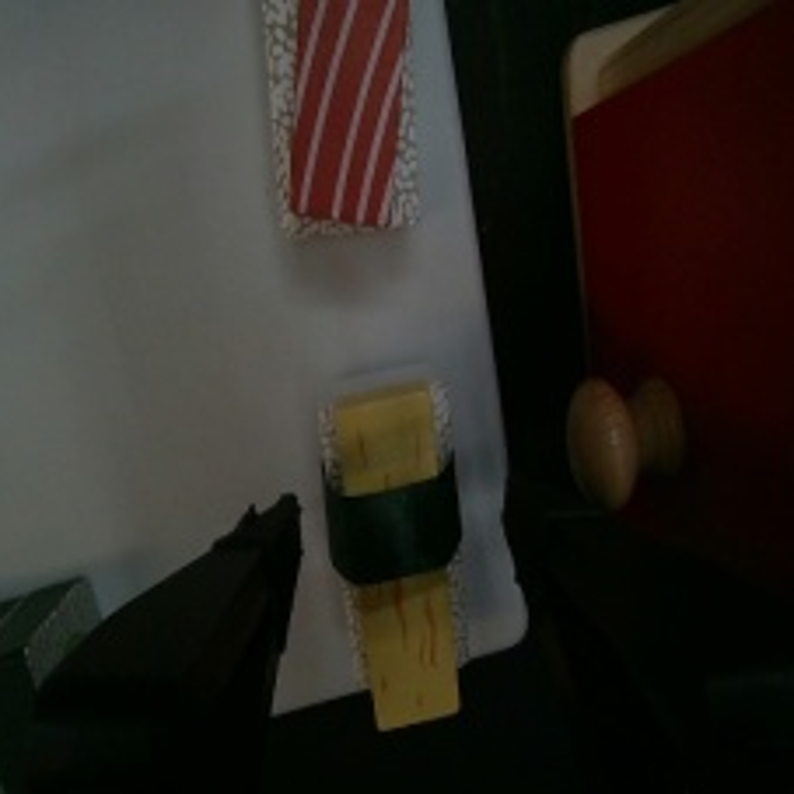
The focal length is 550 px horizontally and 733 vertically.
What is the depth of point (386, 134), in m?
0.13
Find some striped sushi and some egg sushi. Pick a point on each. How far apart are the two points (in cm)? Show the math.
Striped sushi: pixel (355, 106), depth: about 12.5 cm
Egg sushi: pixel (397, 550), depth: about 14.7 cm
Difference across the image: about 7.9 cm
Depth difference = 14.7 - 12.5 = 2.2 cm
Straight-line distance = sqrt(difference across the image^2 + depth difference^2) = sqrt(7.9^2 + 2.2^2) = 8.2 cm
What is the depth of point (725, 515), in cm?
10.8
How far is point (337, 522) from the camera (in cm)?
15.1
